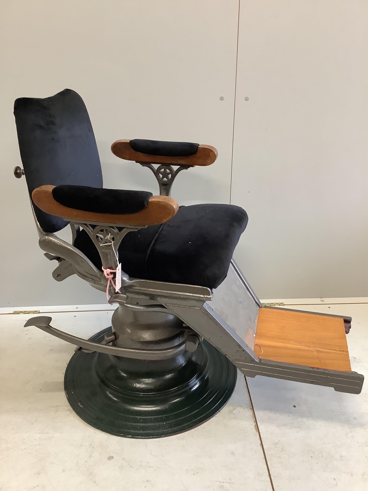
Of the chair adjustment lever seen at (x=115, y=349) and the wooden armrest seen at (x=141, y=217), is the latter farther from the camera?
Answer: No.
I'd like the distance from the camera to the cast iron chair base seen at (x=149, y=391). Report lengths in feet.
Answer: ~5.8 ft.
Tell me how far it is between the black velvet seat cushion seen at (x=180, y=245) and the chair adjustment lever seen at (x=115, y=349). Report lengths in feet.
Answer: ~1.5 ft.
